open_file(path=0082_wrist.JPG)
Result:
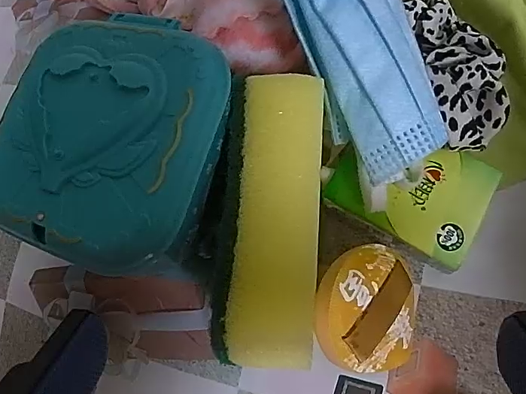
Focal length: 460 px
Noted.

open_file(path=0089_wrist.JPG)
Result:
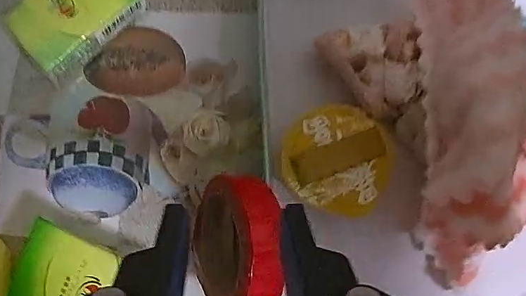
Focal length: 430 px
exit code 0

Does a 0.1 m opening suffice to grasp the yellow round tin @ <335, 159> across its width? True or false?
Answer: True.
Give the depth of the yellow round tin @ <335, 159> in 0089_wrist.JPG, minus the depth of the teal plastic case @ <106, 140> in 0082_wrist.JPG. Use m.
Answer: 0.055
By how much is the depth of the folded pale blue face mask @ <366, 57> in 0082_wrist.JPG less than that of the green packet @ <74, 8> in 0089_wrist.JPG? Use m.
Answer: 0.054
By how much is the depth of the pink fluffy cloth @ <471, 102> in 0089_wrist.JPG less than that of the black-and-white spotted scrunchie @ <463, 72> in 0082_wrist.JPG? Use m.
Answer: 0.029
